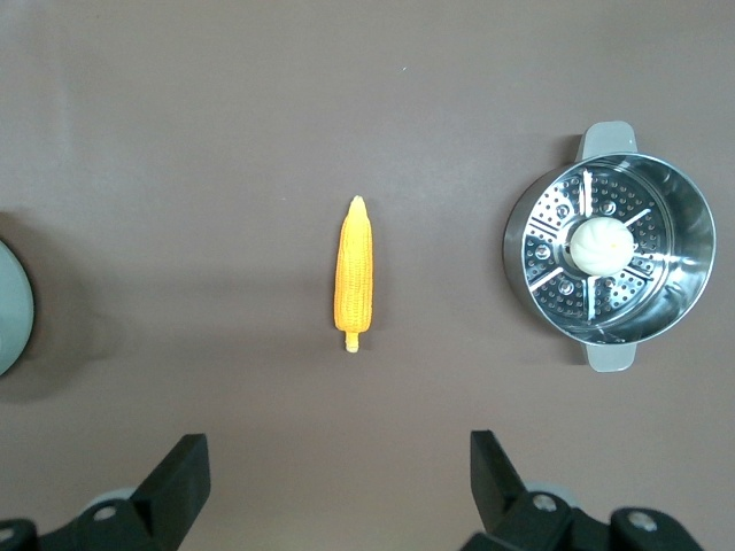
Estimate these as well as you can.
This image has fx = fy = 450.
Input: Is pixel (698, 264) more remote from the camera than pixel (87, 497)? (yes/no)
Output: No
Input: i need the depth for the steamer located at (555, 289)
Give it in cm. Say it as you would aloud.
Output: Sixty-one centimetres
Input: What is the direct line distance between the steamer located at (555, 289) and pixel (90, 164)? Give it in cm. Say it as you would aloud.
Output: Sixty-six centimetres
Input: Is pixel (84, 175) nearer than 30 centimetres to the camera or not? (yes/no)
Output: No
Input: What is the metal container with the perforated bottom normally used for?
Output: Steaming or draining food
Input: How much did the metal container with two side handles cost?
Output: I can't tell its price from the photo.
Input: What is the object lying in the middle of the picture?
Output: An ear of corn
